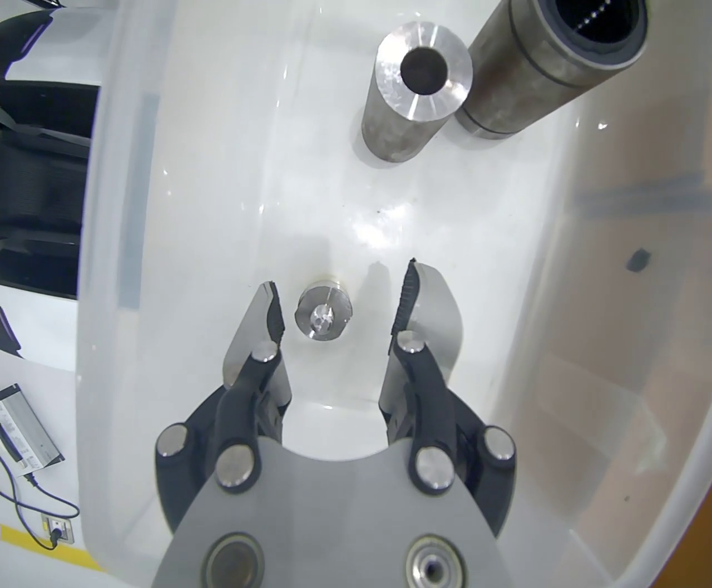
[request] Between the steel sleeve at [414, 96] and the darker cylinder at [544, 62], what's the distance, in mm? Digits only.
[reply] 46
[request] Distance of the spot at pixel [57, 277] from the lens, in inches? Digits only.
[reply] 16
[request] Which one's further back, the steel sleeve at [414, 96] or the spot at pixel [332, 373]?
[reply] spot at pixel [332, 373]
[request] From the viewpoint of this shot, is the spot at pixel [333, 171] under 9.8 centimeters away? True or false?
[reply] False
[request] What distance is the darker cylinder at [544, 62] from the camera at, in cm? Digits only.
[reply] 8
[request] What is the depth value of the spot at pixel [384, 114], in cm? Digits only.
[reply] 11
